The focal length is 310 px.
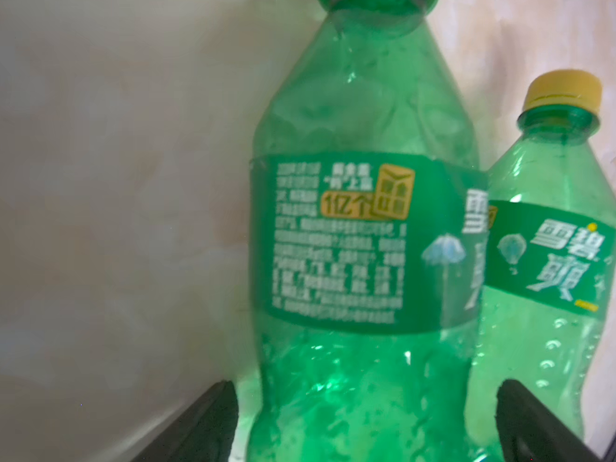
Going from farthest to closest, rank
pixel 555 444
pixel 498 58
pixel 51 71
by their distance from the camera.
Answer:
pixel 498 58 → pixel 51 71 → pixel 555 444

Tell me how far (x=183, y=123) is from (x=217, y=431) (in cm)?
8.0

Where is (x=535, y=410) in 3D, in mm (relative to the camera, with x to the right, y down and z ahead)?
(57, 42, 70)

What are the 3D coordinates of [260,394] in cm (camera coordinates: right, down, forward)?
(-1.4, 5.1, 11.0)

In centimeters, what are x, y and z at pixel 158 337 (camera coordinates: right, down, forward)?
(-4.0, 2.7, 9.6)

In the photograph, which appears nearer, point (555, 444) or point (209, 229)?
point (555, 444)

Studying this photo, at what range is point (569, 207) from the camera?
9.7cm

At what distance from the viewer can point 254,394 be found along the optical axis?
109 mm

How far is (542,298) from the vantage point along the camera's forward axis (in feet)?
0.318

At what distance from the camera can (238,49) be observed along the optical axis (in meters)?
0.095

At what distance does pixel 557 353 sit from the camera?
98mm

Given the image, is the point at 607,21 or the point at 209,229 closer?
the point at 209,229

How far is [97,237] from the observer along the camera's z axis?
8.8 centimetres

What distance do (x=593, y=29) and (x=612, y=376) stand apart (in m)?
0.309

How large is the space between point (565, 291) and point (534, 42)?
0.472 feet

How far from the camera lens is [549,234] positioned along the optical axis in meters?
0.098

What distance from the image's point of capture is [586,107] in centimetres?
11.3

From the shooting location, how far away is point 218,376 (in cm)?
10.4

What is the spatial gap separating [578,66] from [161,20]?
0.823 ft

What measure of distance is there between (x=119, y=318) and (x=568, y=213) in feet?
0.468

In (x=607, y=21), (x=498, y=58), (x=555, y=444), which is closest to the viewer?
(x=555, y=444)

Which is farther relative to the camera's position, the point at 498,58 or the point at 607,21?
the point at 607,21
